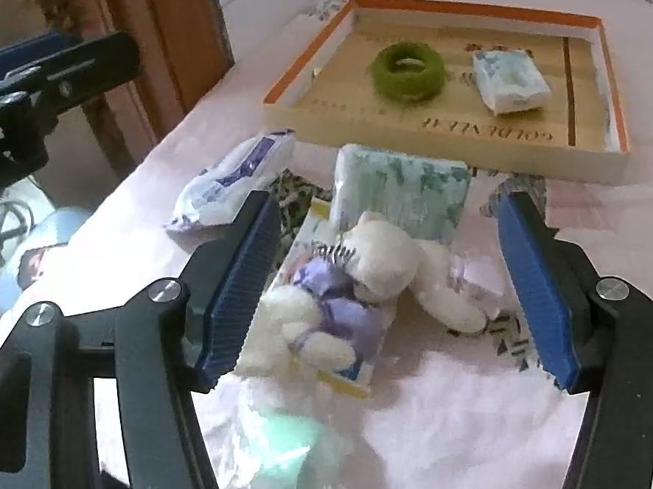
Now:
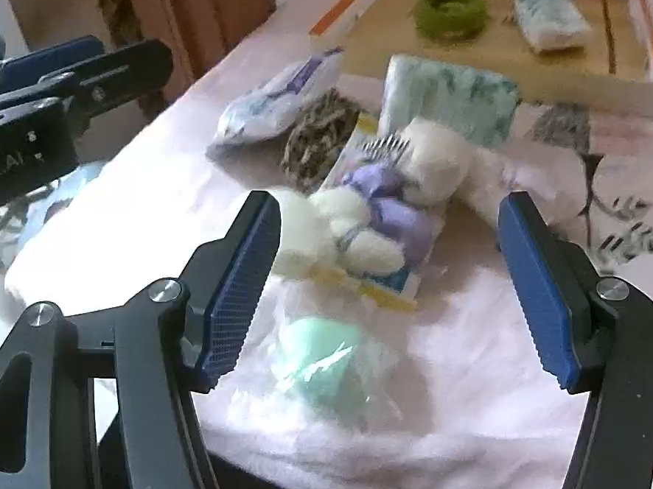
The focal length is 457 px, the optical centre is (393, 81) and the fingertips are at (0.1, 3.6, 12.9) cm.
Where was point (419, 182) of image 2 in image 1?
[367, 286]
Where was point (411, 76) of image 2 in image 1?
[360, 170]
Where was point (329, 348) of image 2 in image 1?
[287, 443]
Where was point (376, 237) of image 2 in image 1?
[328, 337]
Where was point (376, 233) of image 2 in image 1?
[328, 333]
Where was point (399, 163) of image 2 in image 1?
[346, 267]
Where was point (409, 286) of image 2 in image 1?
[362, 375]
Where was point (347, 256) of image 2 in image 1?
[300, 358]
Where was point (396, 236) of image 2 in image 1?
[346, 335]
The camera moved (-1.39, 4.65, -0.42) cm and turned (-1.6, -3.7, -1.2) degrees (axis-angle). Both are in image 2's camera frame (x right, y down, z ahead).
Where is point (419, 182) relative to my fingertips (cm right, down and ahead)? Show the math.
Match in image 1: (367, 286)
Lens distortion: too large to triangulate
Depth by eye ≈ 21.4 cm
Right of the camera = (x - centre x) · depth / focal length = (419 - 393) · 21.4 / 457 = 1.2 cm
Down from the camera = (y - centre y) · depth / focal length = (182 - 81) · 21.4 / 457 = 4.7 cm
From the fingertips = (right, down, depth) - fingertips = (1.2, 4.7, 21.4) - (0.1, 3.6, 12.9) = (1.1, 1.1, 8.5) cm
If I closed now, would that point be between the fingertips? no
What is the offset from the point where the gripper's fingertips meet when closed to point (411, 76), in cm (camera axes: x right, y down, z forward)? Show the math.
Match in image 1: (360, 170)
Lens distortion: small
Without the rotation = (360, 170) rotated by (1.6, 3.7, 1.2) degrees = (388, 156)
Disparity in y = 156 - 76 = 80 px
Pixels from centre = 156 - 81 = 75 px
Depth = (focal length · move down - pixels from centre · move ahead) / disparity = (457 · 4.65 - 75 · (-0.42)) / 80 = (2125.05 - (-31.5)) / 80 = 2156.55 / 80 = 27.0 cm
Right of the camera = (x - centre x) · depth / focal length = (411 - 393) · 27.0 / 457 = 1.1 cm
Down from the camera = (y - centre y) · depth / focal length = (76 - 81) · 27.0 / 457 = -0.3 cm
From the fingertips = (right, down, depth) - fingertips = (1.1, -0.3, 27.0) - (0.1, 3.6, 12.9) = (1.0, -3.9, 14.1) cm
If I closed now, would that point be between the fingertips? no
